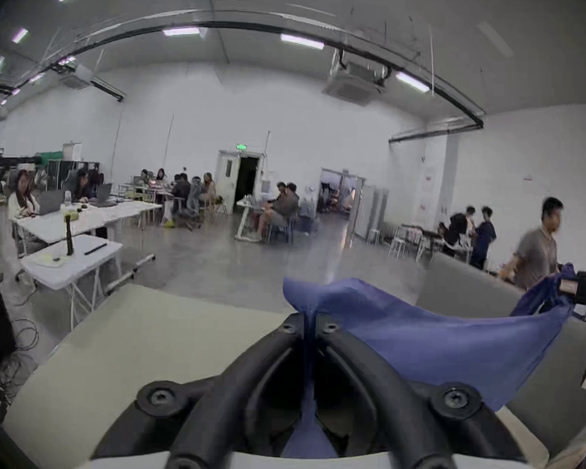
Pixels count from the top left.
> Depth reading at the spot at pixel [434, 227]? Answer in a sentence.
The image puts the spot at pixel [434, 227] at a depth of 21.1 feet.
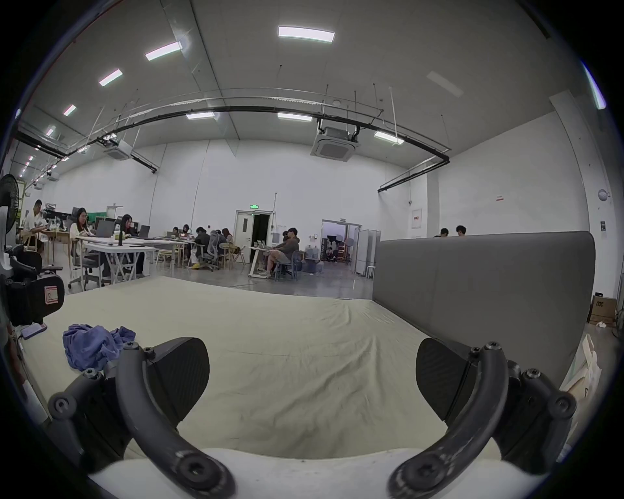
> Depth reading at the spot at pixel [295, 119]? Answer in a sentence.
The image puts the spot at pixel [295, 119] at a depth of 17.4 feet.
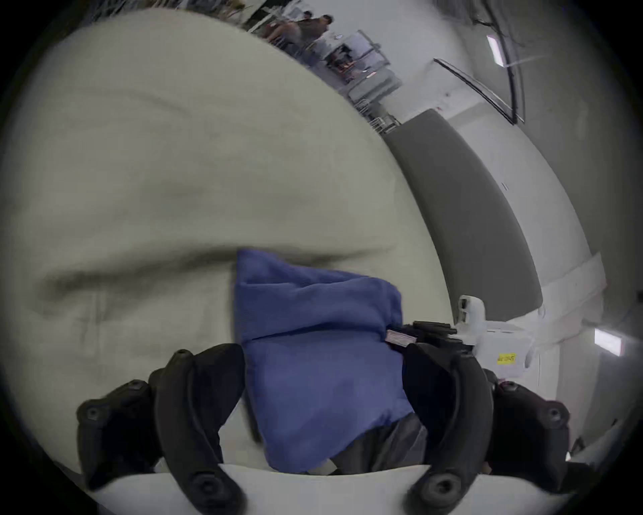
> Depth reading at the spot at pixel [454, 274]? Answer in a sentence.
The image puts the spot at pixel [454, 274] at a depth of 2.7 feet.
